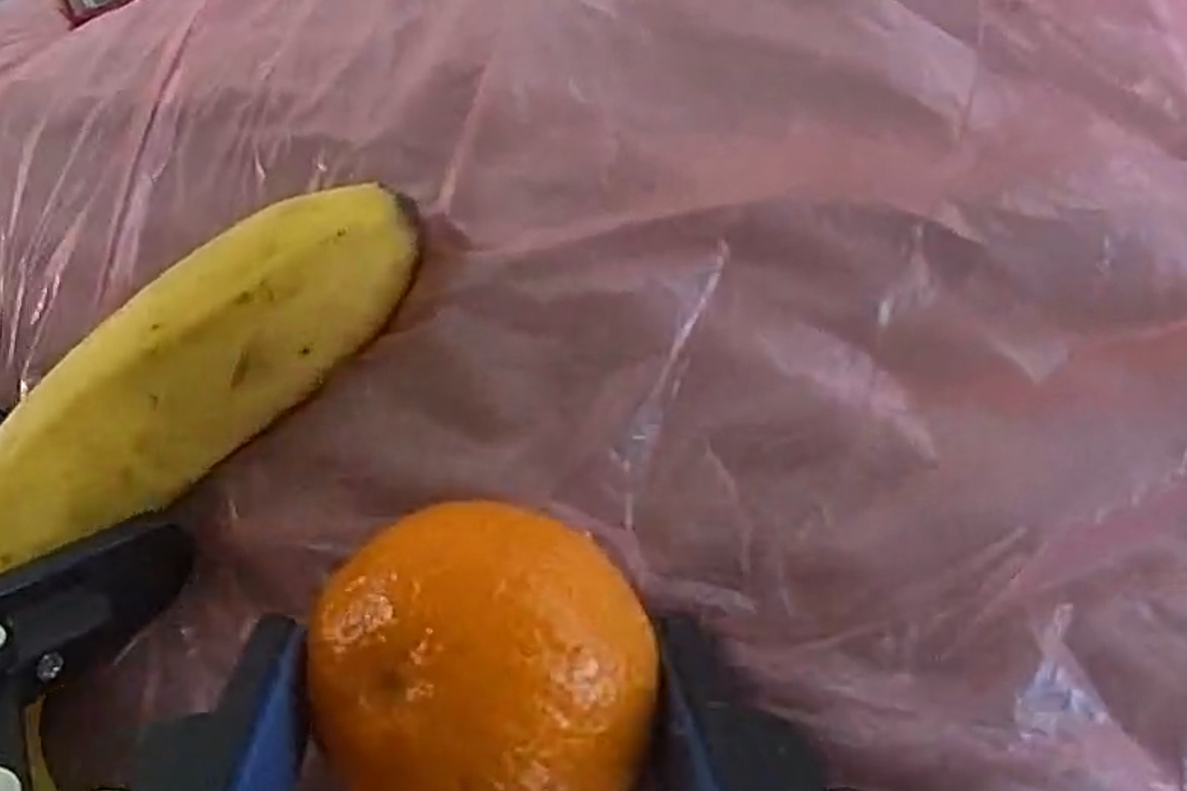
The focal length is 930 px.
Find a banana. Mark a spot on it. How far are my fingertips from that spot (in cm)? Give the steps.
Where the fingertips would meet: at (479, 652), depth ≈ 12.9 cm
Banana: at (185, 381), depth ≈ 13.9 cm
Ahead = object depth - fingertip depth = 13.9 - 12.9 = 1.0 cm
Right of the fingertips ≈ -4.5 cm
Down from the fingertips ≈ -3.9 cm
Straight-line distance = √(ahead² + right² + down²) = √(1.0² + (-4.5)² + (-3.9)²) = 6.0 cm
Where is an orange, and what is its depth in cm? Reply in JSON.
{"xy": [484, 679], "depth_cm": 9.5}
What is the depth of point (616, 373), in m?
0.131
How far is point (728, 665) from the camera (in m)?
0.102
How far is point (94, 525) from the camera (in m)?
0.138
